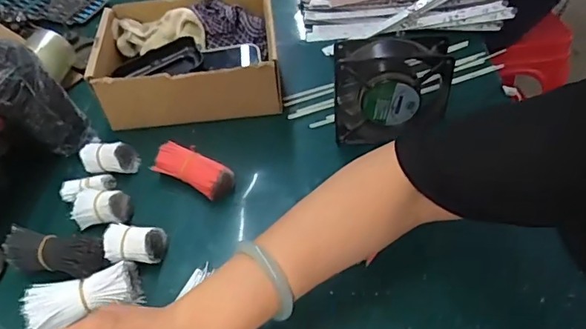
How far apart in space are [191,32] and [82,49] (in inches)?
7.29

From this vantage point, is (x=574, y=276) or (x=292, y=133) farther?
(x=292, y=133)

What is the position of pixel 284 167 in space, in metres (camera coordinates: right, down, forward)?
(-0.010, 0.003, 0.572)

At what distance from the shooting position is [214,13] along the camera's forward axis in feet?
2.104

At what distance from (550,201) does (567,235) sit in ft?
0.104

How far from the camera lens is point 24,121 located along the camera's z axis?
20.96 inches

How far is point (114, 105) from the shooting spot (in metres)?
0.578

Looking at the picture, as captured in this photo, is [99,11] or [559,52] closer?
[99,11]

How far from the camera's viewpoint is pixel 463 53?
0.693m

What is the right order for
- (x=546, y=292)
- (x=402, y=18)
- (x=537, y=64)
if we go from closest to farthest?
(x=546, y=292) < (x=402, y=18) < (x=537, y=64)

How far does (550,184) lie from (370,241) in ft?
0.462

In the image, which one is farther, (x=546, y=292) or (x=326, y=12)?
(x=326, y=12)

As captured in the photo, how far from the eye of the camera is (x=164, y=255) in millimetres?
485

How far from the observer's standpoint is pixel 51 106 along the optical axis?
54.3cm

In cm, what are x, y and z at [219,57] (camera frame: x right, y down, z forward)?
(-9.5, -14.0, 64.4)

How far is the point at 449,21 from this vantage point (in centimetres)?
72.6

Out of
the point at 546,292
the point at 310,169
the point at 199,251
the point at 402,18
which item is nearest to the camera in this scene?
the point at 546,292

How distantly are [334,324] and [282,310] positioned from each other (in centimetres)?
7.0

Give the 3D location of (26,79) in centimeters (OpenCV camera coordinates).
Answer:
(-27.2, -8.7, 50.4)

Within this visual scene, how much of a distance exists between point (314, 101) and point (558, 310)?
357 millimetres

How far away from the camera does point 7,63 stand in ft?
1.563

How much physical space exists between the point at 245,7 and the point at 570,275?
49.2cm

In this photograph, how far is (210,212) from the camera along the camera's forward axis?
0.523 meters
